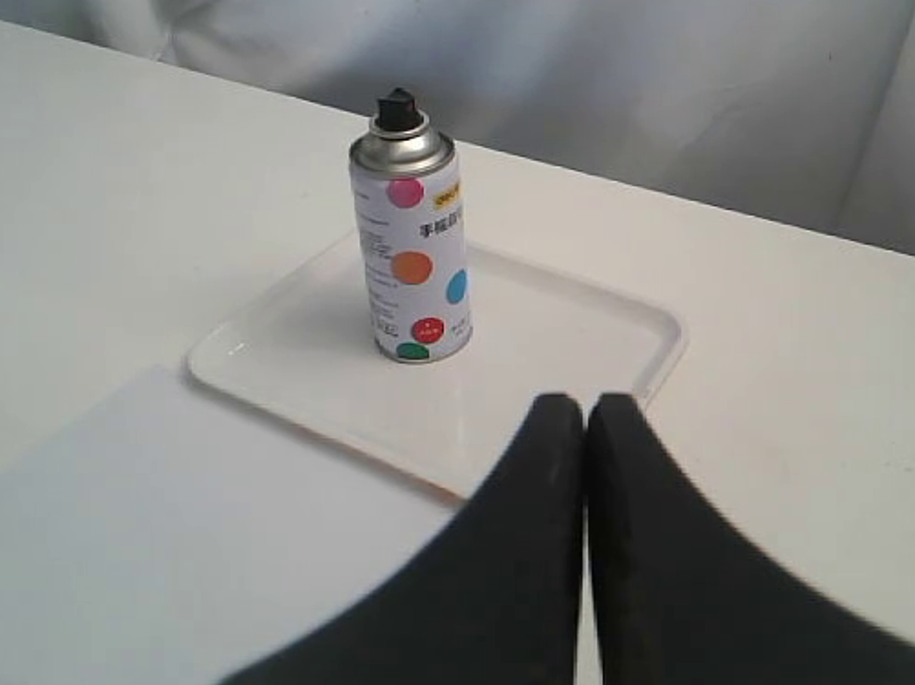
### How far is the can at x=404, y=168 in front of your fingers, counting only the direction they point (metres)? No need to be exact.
Looks like 0.35 metres.

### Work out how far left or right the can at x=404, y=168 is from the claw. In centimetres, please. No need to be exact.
I'd say 8 centimetres to the left.

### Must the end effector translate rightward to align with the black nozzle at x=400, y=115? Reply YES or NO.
NO

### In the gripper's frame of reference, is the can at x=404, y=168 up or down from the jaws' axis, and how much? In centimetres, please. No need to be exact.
Go 4 centimetres down.

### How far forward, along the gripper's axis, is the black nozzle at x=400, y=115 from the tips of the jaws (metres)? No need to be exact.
0.36 metres ahead.

